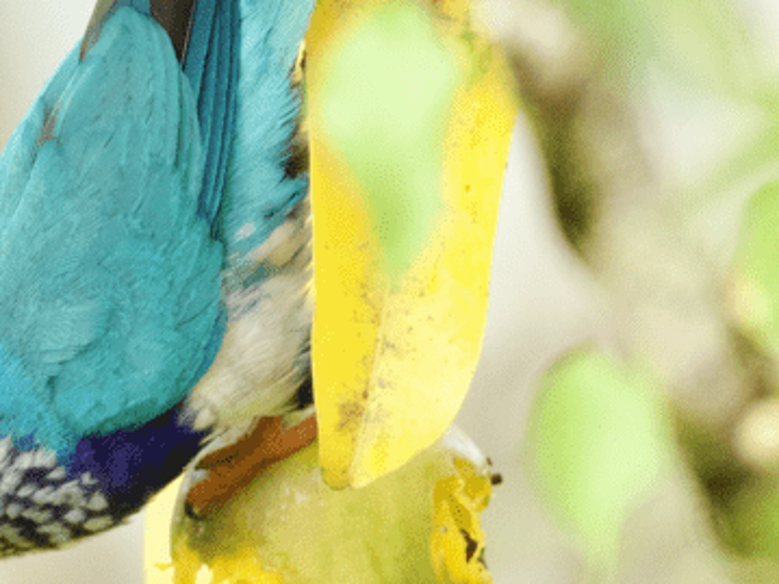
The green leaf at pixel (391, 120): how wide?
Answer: About 1.8 cm.
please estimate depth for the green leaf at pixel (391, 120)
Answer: About 23.2 cm.
